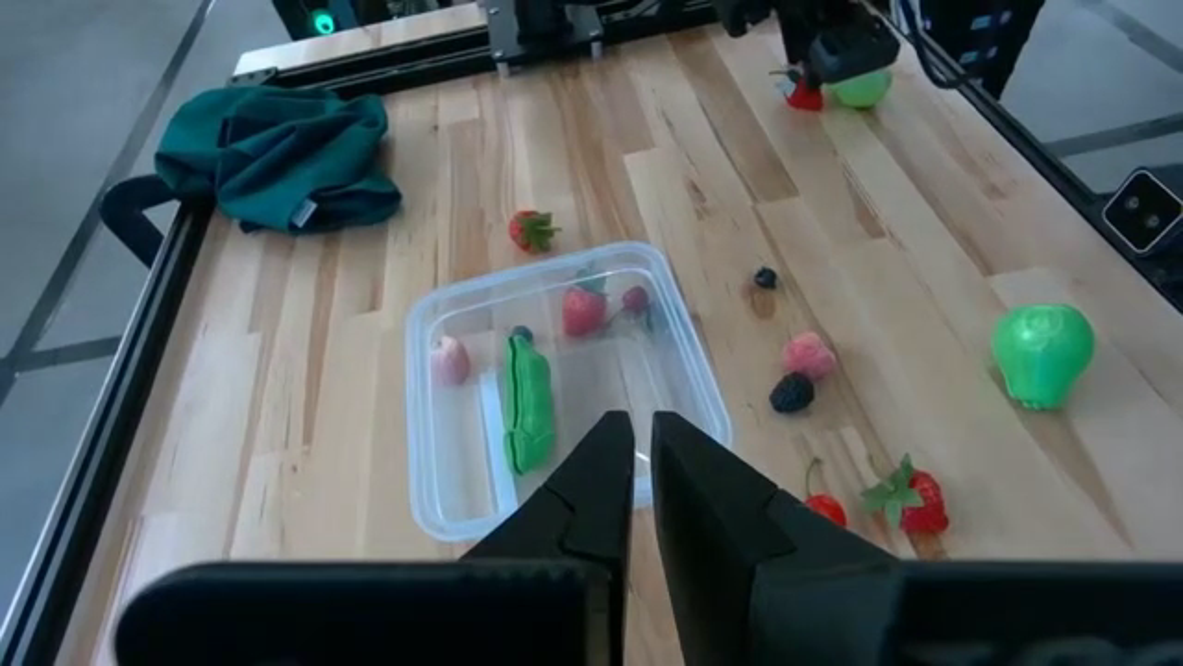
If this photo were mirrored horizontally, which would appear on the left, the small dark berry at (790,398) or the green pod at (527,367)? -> the small dark berry
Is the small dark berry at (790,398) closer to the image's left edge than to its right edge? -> no
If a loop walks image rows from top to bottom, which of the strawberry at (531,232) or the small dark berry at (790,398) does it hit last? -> the small dark berry
